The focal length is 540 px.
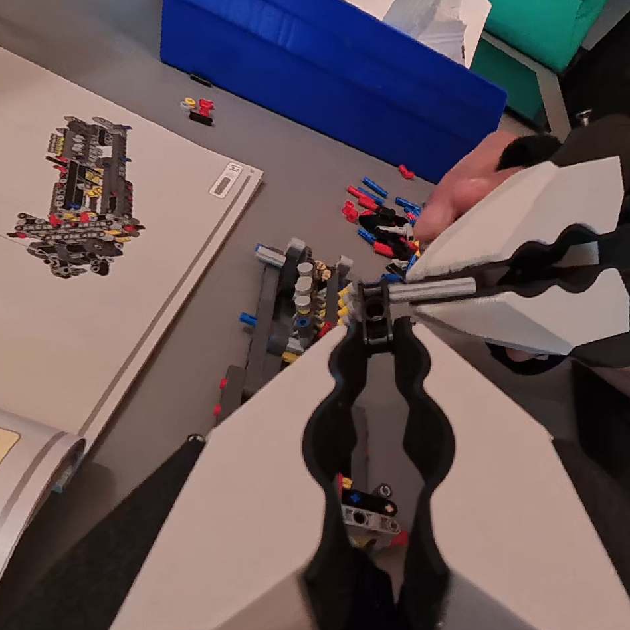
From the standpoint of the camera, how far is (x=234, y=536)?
0.248 ft

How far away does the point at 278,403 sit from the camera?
0.105 metres

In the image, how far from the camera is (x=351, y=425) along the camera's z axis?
0.369ft

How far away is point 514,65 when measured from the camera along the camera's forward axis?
3.612 feet

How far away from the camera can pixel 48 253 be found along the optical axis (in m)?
0.284

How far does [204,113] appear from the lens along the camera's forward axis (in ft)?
1.479

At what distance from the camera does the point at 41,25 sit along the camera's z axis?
0.454 meters

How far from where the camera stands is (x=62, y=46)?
0.444 meters
